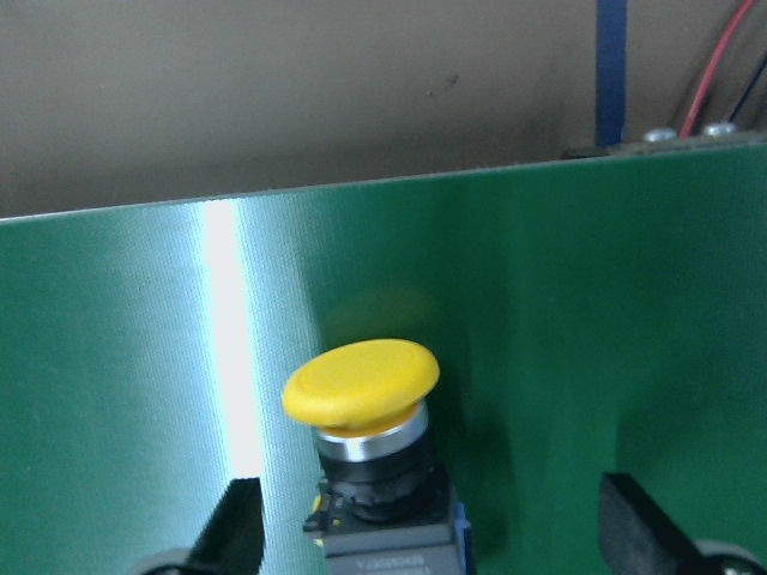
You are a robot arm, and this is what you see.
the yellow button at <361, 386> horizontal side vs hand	Left
